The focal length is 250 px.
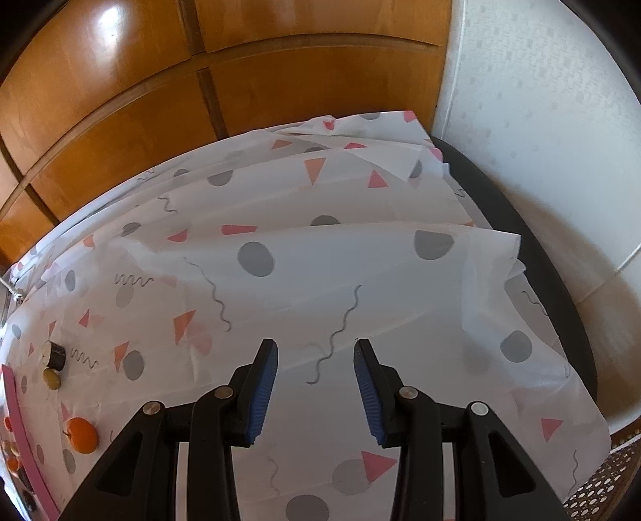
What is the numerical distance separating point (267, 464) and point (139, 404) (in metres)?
0.128

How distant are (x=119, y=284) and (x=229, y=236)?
16.7 centimetres

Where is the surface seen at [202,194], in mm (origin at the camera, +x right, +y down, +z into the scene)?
(-124, -94, 241)

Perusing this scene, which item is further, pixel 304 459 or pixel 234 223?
pixel 234 223

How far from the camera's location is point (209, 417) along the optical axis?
2.45 inches

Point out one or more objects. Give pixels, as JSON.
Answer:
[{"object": "yellow disc", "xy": [52, 377]}, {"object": "small orange", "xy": [81, 435]}, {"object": "dark roll", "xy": [54, 354]}]

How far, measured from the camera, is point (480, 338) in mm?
163

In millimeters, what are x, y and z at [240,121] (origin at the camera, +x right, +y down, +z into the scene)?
(-110, -233, 298)

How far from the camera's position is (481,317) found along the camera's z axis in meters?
0.155

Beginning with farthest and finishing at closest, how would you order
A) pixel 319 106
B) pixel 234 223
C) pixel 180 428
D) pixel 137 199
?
1. pixel 319 106
2. pixel 137 199
3. pixel 234 223
4. pixel 180 428

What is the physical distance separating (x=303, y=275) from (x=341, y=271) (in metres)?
0.030

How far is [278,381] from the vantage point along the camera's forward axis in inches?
6.73

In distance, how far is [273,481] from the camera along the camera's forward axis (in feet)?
0.433

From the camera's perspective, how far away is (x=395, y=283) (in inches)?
7.09

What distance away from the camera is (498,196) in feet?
0.892

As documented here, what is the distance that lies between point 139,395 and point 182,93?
0.365m

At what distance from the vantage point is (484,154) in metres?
0.302

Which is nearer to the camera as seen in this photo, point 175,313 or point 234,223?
point 175,313
